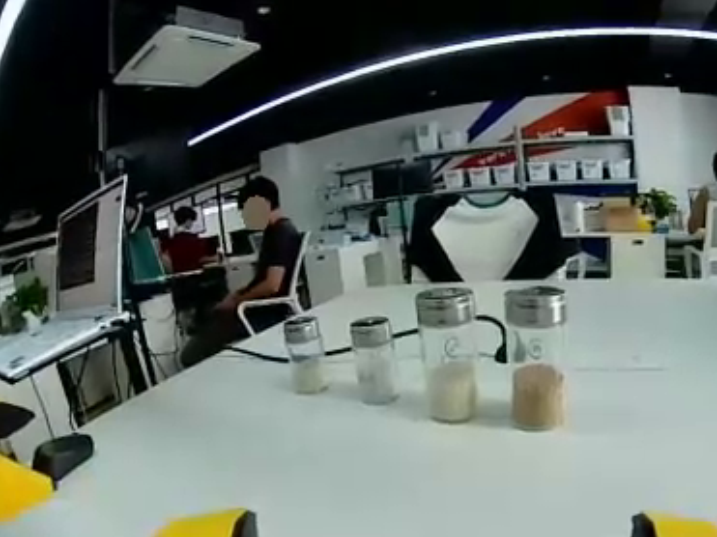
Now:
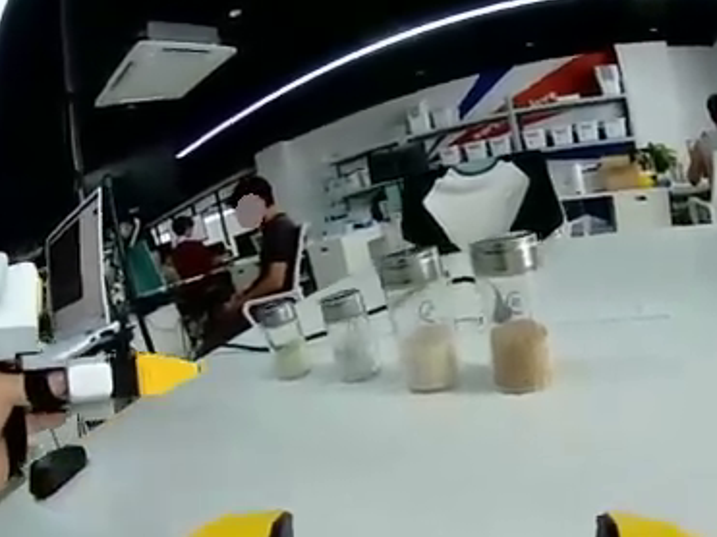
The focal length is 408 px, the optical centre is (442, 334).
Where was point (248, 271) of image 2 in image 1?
[242, 270]
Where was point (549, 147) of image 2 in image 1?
[552, 181]
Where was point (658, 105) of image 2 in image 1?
[664, 150]
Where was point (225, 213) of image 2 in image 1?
[223, 207]
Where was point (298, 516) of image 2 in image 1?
[333, 530]
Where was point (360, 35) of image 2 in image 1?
[380, 49]
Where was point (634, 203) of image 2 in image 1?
[631, 247]
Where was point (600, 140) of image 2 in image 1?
[603, 179]
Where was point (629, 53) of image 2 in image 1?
[641, 95]
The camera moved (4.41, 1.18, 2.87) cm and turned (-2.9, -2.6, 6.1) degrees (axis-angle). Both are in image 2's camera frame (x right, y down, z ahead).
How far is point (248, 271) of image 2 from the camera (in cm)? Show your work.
Same point in image 1: (242, 270)
Lens distortion: too large to triangulate
Depth ≈ 371.5 cm
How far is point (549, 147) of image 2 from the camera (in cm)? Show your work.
Same point in image 1: (552, 181)
Lens distortion: too large to triangulate
Depth ≈ 455.3 cm
